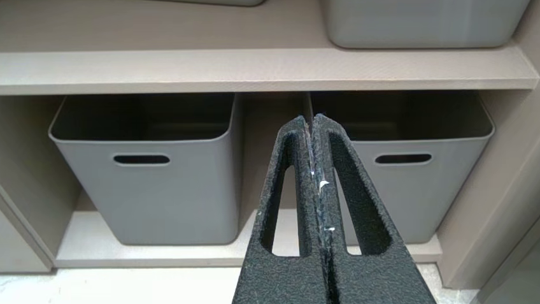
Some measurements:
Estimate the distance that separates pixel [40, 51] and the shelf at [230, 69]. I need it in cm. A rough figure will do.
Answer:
25 centimeters
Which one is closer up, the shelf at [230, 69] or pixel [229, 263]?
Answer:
The shelf at [230, 69]
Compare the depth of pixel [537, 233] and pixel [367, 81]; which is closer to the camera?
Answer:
Pixel [367, 81]
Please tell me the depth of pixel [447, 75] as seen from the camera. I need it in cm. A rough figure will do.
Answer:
49 centimeters
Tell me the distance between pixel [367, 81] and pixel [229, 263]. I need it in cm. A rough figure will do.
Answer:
48 centimeters
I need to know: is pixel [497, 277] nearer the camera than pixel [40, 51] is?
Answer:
No
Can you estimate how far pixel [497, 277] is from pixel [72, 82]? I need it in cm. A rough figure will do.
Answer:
70 centimeters
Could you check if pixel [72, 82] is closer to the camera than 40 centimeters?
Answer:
No
